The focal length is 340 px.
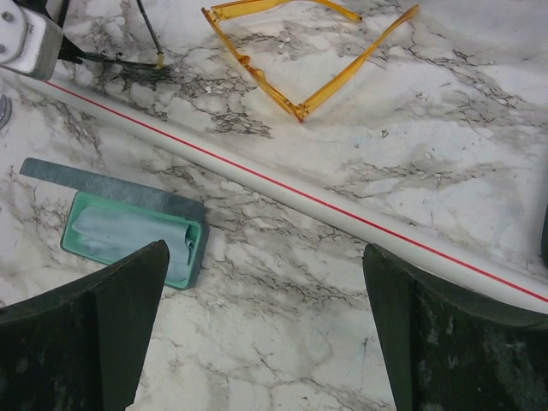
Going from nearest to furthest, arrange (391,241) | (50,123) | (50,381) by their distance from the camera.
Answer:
(50,381), (391,241), (50,123)

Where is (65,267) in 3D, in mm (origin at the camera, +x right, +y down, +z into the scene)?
(-235, 66, 369)

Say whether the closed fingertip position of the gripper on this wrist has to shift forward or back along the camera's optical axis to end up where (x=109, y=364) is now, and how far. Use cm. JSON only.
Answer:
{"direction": "back", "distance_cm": 5.1}

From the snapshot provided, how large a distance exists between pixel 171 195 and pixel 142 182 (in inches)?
4.70

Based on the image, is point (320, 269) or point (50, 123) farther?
point (50, 123)

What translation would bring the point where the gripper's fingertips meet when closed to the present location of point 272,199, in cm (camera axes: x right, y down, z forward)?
(0.2, -2.7, 15.1)

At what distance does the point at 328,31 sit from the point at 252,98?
9.7cm

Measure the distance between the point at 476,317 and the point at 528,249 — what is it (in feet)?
0.782

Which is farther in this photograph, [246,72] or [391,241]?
[246,72]

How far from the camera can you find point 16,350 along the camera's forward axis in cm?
6.4

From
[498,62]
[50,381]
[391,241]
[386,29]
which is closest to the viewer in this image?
[50,381]

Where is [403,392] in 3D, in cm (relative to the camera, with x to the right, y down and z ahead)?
(3.9, 5.6, 10.1)

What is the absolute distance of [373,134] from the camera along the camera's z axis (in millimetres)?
297

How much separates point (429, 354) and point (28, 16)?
28.2 centimetres

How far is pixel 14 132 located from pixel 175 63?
23.8 cm

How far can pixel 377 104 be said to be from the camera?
30.0 centimetres

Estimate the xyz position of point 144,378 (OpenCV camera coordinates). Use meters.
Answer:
(-0.129, 0.166, 0.323)

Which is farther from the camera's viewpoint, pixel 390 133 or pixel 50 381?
pixel 390 133

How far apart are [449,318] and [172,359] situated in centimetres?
30.5

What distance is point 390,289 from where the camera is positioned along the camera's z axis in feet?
0.364

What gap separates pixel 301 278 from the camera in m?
0.295

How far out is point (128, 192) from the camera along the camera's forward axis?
258mm

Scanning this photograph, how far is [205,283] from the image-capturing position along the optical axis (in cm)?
32.0

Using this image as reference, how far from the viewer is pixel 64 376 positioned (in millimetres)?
78

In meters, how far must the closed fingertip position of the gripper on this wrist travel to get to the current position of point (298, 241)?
0.154

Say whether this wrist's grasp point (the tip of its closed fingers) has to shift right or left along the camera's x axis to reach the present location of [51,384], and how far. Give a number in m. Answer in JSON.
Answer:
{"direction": "left", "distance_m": 0.044}

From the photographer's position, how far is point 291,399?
28.3 centimetres
